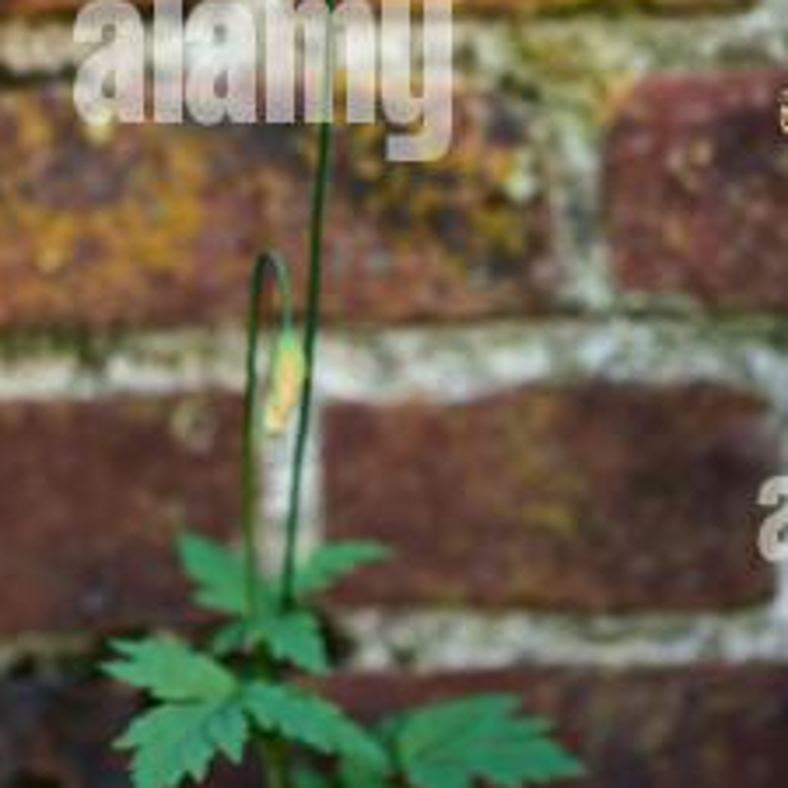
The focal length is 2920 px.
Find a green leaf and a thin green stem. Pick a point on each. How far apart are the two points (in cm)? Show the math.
Green leaf: pixel (478, 751), depth: about 66.8 cm
Thin green stem: pixel (316, 260), depth: about 63.2 cm
Offset in the image plane: about 12.0 cm
Depth offset = 66.8 - 63.2 = 3.6 cm
Total distance = sqrt(offset in the image plane^2 + depth offset^2) = sqrt(12.0^2 + 3.6^2) = 12.5 cm
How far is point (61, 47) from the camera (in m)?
0.721
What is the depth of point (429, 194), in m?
0.725
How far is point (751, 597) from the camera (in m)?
0.736
